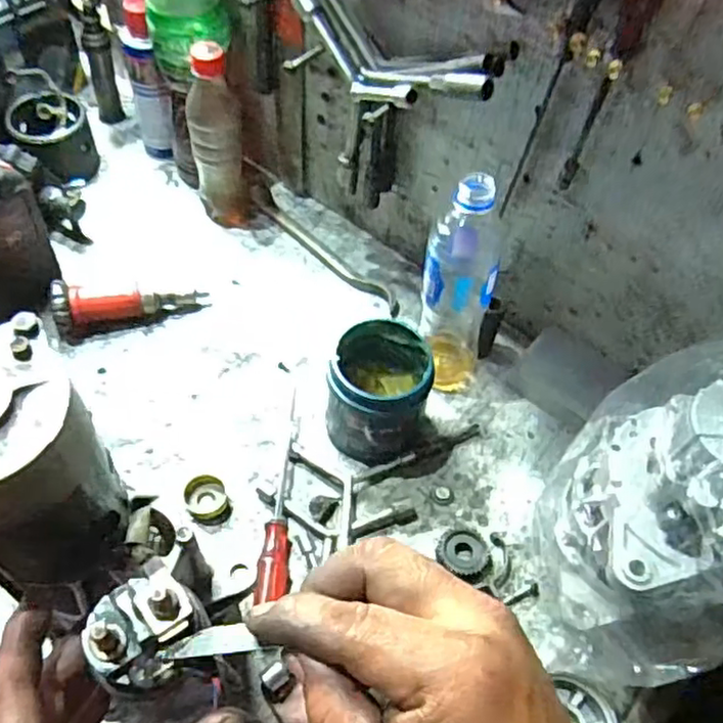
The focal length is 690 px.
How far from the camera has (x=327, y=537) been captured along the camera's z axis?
583 mm

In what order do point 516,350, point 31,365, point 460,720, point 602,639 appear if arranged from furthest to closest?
point 516,350 > point 602,639 > point 31,365 > point 460,720

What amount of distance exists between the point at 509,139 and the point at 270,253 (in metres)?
0.297

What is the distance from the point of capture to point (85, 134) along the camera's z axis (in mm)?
816

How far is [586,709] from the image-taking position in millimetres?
515

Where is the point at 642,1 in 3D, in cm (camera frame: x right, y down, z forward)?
(17.4, -22.2, 46.2)

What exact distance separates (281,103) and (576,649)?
60.9cm

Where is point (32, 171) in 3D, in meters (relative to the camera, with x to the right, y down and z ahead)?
(-0.344, -0.196, 0.725)

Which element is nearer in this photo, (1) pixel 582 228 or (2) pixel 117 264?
(1) pixel 582 228

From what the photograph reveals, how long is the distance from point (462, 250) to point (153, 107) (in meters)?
0.419

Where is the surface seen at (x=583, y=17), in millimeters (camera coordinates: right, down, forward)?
(146, -225, 489)

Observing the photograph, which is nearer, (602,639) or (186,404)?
(602,639)

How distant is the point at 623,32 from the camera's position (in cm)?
47.8

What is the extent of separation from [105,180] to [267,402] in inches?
15.01

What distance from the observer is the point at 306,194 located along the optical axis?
842 millimetres

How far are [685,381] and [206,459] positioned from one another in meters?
0.401

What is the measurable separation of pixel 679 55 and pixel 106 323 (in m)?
0.543

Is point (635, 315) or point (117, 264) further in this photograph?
point (117, 264)

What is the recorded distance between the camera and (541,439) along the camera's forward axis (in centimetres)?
67.4

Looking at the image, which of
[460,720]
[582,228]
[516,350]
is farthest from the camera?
[516,350]

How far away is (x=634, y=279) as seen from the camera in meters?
0.612

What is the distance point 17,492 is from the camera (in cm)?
32.9

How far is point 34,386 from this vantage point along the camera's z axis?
284 mm
